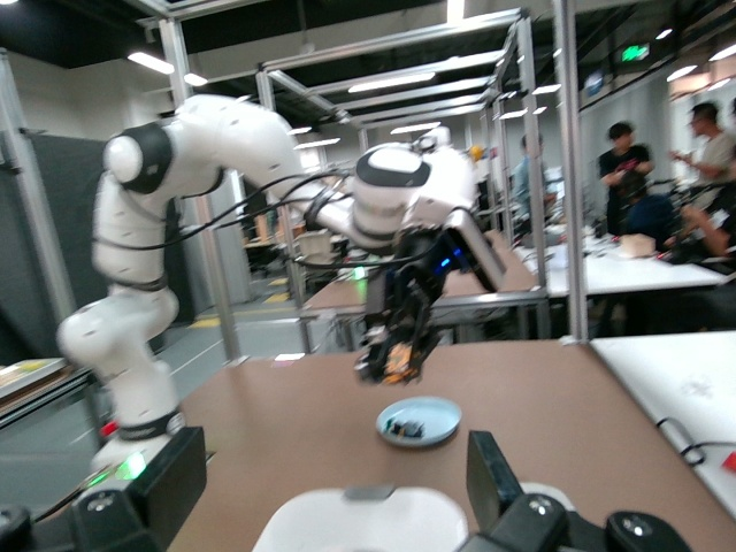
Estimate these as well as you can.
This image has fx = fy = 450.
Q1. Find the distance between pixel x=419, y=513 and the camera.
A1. It's roughly 50.9 cm from the lens.

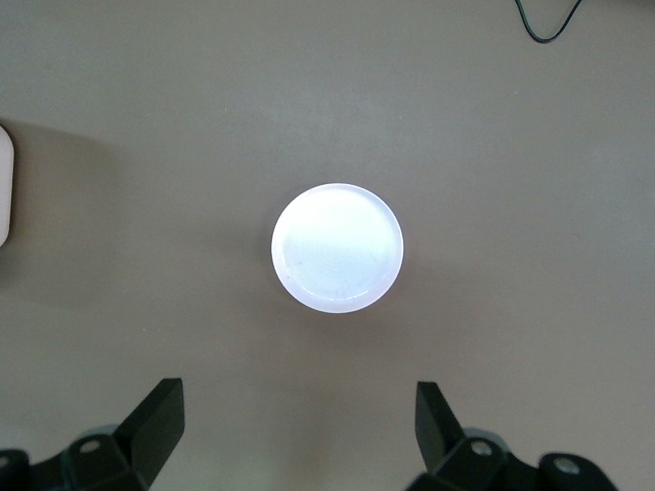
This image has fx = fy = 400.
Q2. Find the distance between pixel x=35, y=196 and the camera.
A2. It's roughly 57.3 cm from the lens.

